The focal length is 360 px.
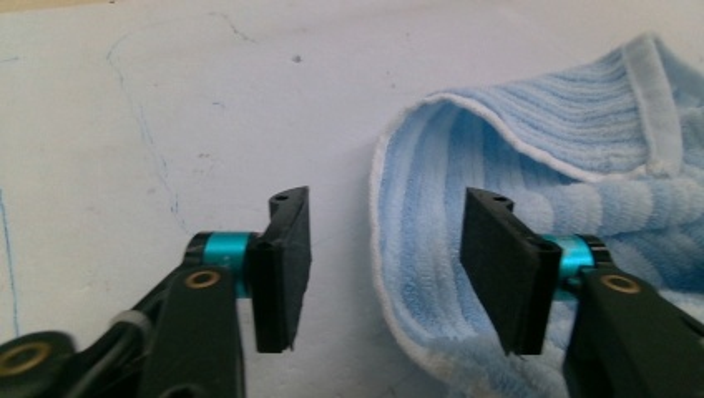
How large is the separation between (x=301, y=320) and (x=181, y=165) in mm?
85

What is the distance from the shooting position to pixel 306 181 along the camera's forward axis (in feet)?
0.516

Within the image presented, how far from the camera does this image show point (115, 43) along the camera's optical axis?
19.6 centimetres

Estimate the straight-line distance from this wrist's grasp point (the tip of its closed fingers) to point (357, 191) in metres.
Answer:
0.046

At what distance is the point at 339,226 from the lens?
146 mm

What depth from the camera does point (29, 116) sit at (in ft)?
0.517

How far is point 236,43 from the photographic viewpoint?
0.211 meters

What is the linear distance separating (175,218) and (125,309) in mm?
36

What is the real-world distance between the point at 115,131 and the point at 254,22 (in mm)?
117

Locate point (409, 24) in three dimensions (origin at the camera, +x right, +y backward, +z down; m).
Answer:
(0.042, -0.255, -0.124)

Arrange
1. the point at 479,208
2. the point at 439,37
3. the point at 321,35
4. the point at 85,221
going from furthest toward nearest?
the point at 439,37, the point at 321,35, the point at 85,221, the point at 479,208

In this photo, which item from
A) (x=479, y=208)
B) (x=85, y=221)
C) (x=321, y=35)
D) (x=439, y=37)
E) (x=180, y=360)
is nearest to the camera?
(x=180, y=360)

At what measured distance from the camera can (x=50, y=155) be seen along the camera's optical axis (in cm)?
14.7

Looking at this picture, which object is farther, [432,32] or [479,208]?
[432,32]

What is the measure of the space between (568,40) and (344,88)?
200 millimetres

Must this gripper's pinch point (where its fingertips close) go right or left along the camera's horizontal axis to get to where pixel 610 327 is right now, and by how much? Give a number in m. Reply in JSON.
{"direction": "right", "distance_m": 0.031}

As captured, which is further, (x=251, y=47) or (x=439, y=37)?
(x=439, y=37)

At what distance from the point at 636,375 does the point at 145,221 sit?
14.6cm

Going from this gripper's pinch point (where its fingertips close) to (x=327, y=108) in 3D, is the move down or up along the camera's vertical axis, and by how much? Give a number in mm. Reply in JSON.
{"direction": "up", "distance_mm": 53}

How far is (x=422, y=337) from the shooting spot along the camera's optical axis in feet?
0.349

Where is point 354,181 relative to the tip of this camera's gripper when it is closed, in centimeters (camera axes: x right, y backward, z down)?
(-0.9, -4.9, -1.4)

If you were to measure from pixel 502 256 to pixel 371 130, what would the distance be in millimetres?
114

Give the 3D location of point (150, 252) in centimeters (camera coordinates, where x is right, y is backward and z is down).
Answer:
(-7.2, -12.8, 2.0)

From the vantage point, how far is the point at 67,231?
129 millimetres

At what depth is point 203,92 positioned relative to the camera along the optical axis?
0.182 metres

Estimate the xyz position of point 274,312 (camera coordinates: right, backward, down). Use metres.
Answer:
(-0.015, -0.073, 0.023)

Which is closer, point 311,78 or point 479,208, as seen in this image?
point 479,208
